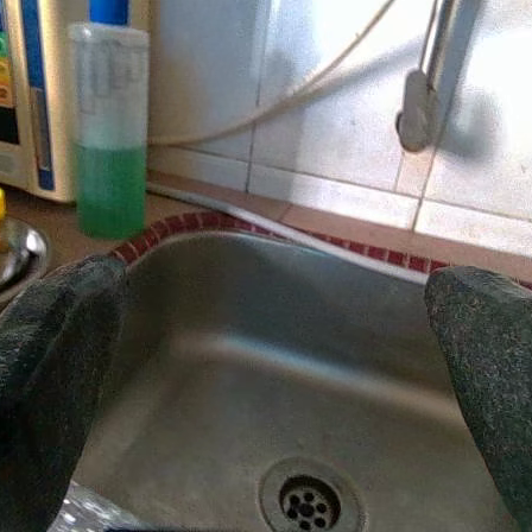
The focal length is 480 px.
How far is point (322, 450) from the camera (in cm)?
44.4
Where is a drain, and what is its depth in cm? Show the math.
Position in the image: (305, 496)
Edges: (260, 495), (353, 495)
Apparent size = 353 − 260 = 93 px
Physical size ≈ 8.1 cm
Distance from the camera = focal length × physical size ÷ apparent size = 480 × 8.1 ÷ 93 = 41.8 cm
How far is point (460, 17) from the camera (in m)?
0.43
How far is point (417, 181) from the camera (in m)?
0.50
